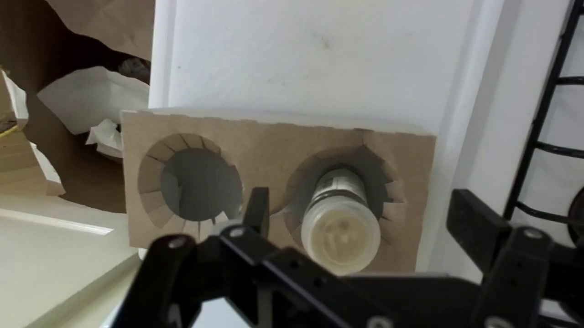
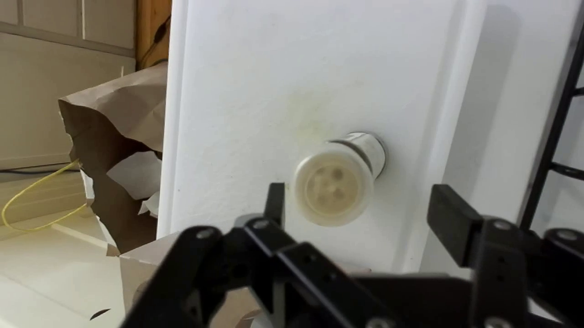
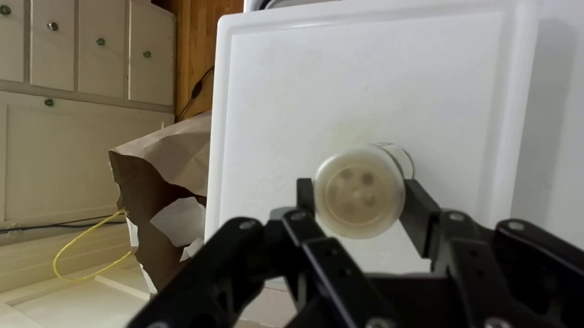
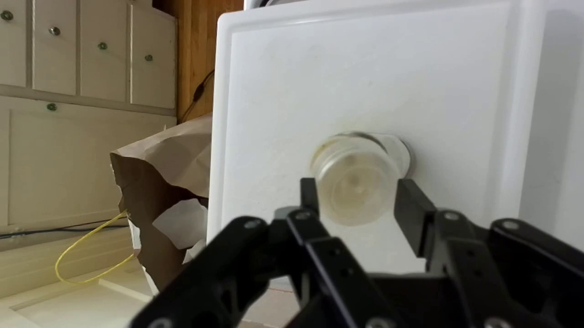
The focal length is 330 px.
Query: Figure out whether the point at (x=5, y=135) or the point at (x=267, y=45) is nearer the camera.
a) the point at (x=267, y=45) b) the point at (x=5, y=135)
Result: a
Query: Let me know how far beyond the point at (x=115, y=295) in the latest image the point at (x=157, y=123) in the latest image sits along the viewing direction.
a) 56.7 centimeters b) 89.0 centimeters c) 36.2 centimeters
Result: a
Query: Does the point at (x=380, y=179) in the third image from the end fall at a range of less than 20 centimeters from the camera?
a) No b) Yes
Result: a
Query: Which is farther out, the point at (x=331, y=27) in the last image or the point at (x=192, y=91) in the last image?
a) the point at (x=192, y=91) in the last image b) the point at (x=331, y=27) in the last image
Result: a
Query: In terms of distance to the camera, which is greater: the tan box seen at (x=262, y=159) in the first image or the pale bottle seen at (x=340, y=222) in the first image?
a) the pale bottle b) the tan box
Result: b
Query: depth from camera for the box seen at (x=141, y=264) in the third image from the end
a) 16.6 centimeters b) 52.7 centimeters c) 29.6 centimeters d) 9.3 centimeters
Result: c
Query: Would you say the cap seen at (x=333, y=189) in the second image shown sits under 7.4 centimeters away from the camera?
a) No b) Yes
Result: a
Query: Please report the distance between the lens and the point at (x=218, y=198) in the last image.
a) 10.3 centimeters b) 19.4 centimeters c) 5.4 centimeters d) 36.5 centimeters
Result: d
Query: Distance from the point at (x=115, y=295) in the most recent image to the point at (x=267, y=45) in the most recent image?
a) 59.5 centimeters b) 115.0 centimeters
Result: b
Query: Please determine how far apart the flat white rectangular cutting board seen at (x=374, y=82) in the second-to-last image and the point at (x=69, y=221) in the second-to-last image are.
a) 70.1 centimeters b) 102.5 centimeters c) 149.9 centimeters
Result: c
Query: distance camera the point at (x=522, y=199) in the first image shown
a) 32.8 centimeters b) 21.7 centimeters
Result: a
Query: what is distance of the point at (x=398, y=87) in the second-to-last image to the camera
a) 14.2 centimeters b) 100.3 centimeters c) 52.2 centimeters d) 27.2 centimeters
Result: d
